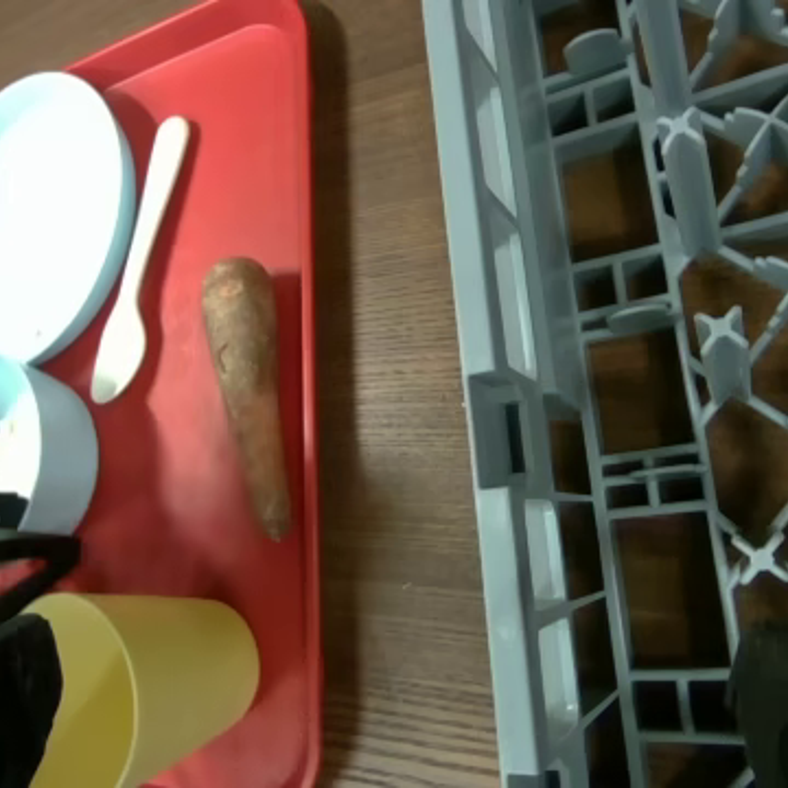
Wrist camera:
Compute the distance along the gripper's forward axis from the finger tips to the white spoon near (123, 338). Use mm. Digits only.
274

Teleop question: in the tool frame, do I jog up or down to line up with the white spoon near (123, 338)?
down

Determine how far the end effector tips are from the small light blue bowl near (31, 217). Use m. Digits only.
0.429

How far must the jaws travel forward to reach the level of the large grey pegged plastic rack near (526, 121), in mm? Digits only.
200

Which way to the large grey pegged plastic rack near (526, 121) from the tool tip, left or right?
right

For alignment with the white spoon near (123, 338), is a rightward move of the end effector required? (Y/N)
N

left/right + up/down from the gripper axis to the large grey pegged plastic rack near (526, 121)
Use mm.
45 to the right / 54 up

